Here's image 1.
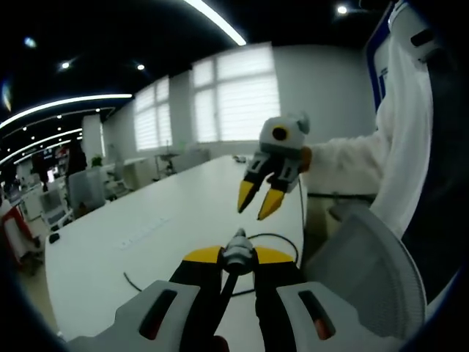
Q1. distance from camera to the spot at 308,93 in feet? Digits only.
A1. 6.3

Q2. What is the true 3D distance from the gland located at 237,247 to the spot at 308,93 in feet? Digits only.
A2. 8.2

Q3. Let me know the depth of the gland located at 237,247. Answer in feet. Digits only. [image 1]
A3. 0.3

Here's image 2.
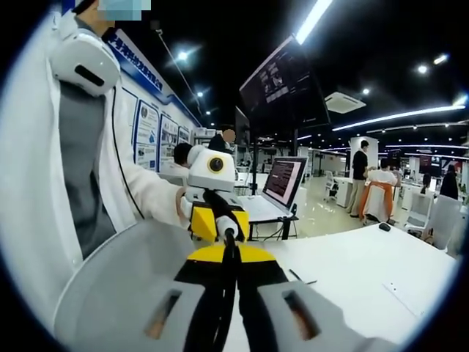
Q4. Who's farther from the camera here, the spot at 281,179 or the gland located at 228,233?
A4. spot at 281,179

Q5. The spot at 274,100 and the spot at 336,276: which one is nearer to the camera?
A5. spot at 336,276

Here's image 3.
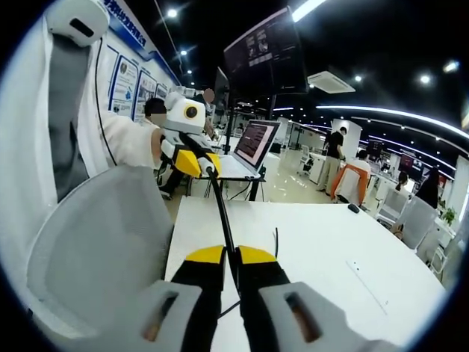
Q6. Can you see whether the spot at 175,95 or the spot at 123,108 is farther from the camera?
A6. spot at 123,108

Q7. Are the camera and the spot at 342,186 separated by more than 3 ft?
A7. yes

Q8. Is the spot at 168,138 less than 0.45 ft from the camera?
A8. no

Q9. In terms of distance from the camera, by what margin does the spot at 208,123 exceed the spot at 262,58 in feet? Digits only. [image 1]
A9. 2.5

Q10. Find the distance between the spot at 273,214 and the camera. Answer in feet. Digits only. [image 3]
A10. 2.2

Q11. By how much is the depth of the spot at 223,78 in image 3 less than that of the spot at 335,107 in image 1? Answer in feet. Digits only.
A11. 1.6

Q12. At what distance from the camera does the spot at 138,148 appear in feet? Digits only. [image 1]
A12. 12.2

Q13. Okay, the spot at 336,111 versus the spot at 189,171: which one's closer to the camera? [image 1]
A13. spot at 189,171

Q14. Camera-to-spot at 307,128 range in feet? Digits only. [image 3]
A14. 16.2

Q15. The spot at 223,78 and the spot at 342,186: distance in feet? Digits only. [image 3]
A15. 8.4

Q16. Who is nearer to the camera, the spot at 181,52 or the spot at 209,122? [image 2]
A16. spot at 181,52

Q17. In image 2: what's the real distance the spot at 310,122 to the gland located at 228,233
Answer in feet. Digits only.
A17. 1.7

